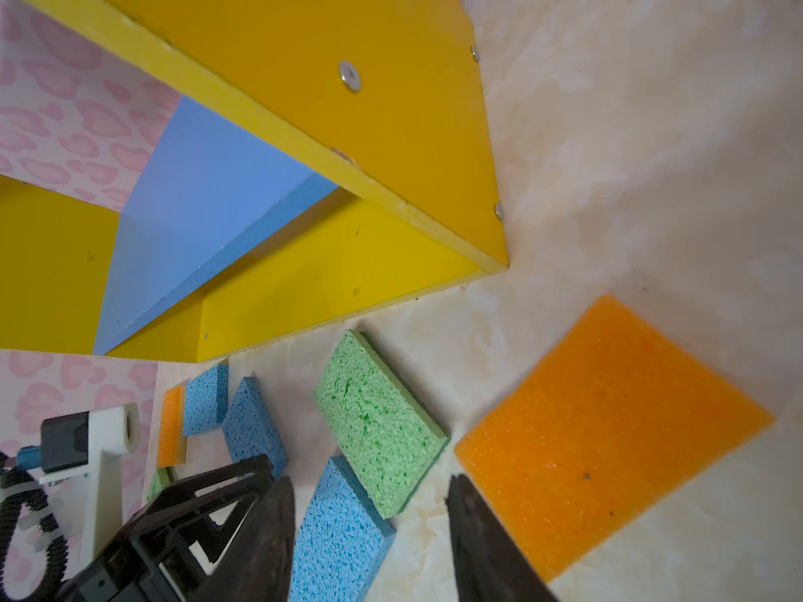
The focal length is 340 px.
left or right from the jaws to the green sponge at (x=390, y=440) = right
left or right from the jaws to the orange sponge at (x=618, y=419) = right
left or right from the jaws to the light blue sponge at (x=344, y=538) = left
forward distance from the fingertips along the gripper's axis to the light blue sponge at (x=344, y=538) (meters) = 0.091
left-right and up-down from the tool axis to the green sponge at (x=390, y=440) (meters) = right 0.017 / down 0.096
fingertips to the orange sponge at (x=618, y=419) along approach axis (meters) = 0.047
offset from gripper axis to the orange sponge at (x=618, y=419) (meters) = right 0.110 / down 0.021
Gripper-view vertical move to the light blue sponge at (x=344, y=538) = down
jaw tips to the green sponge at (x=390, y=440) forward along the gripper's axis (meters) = 0.106
